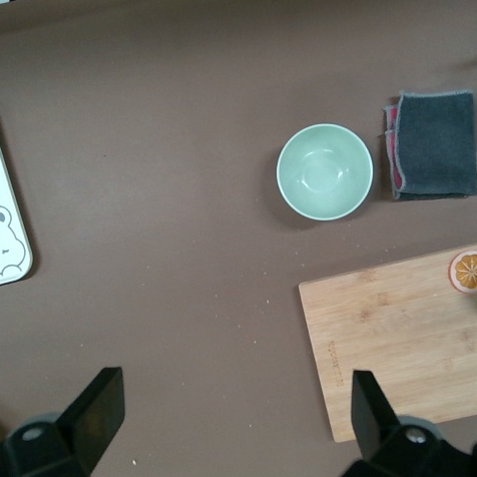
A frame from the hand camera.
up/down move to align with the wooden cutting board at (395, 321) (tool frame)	9.9 cm down.
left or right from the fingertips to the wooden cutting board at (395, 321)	Right.
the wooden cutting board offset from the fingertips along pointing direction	36.5 cm.
